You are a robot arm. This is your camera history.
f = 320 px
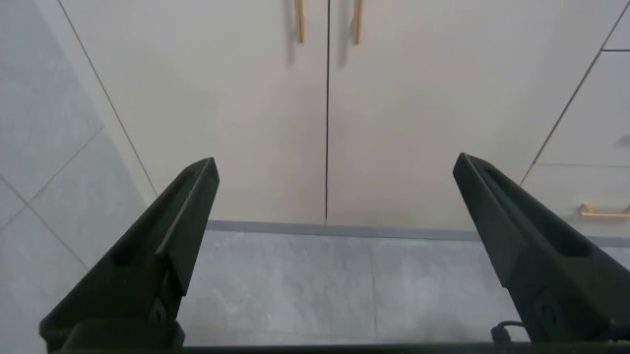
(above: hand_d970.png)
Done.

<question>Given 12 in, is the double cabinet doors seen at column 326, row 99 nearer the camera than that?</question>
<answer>No</answer>
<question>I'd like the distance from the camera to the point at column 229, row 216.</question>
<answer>28.7 in</answer>
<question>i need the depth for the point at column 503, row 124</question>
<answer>20.0 in</answer>
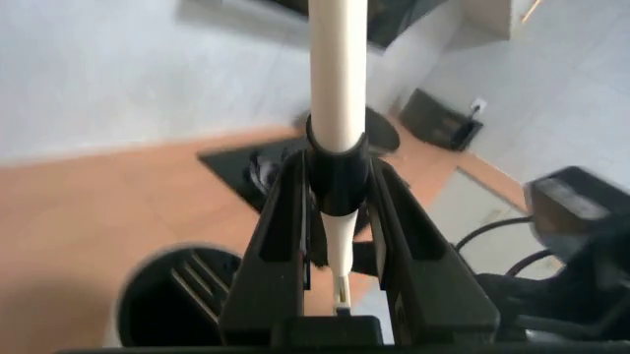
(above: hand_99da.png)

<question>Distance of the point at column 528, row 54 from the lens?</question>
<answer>52.6 in</answer>
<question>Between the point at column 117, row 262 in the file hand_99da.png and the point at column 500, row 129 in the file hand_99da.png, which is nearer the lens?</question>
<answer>The point at column 117, row 262 in the file hand_99da.png</answer>
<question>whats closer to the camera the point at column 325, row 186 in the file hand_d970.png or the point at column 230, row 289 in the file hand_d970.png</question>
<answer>The point at column 325, row 186 in the file hand_d970.png</answer>
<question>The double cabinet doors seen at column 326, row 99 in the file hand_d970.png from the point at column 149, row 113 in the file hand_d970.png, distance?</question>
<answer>11.7 in</answer>
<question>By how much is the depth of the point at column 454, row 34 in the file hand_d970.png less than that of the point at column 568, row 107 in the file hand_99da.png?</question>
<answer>34.8 in</answer>
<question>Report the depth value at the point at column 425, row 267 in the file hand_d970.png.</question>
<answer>29.9 in</answer>
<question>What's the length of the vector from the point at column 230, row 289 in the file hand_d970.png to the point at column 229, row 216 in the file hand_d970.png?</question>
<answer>6.8 in</answer>
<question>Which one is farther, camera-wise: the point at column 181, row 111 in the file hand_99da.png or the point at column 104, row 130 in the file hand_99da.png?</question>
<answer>The point at column 181, row 111 in the file hand_99da.png</answer>
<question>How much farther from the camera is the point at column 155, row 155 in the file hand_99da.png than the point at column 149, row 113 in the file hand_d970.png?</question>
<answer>4.7 in</answer>
